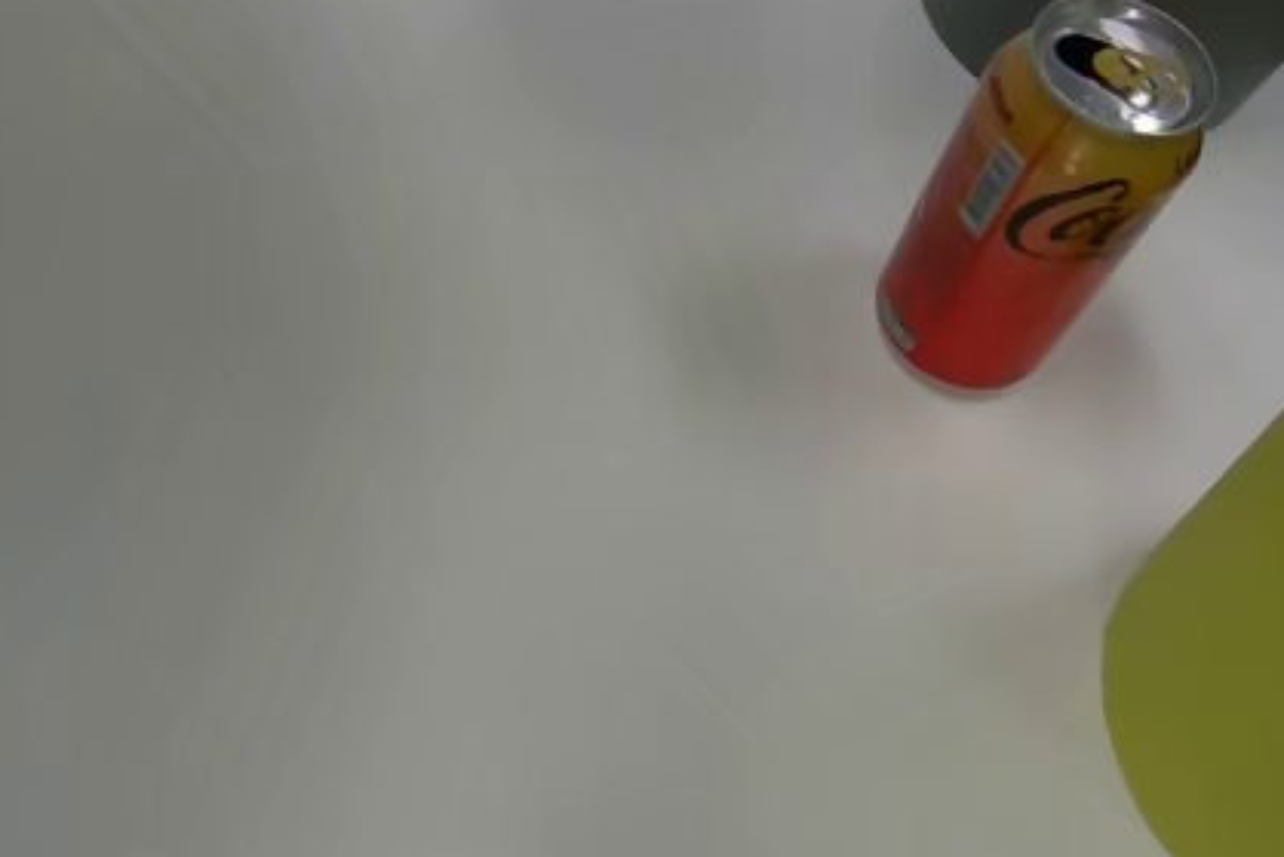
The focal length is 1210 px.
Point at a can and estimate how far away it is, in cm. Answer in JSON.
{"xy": [1085, 127], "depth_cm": 31.9}
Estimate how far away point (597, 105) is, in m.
0.462
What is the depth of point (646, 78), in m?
0.472
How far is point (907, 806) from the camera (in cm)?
36.1
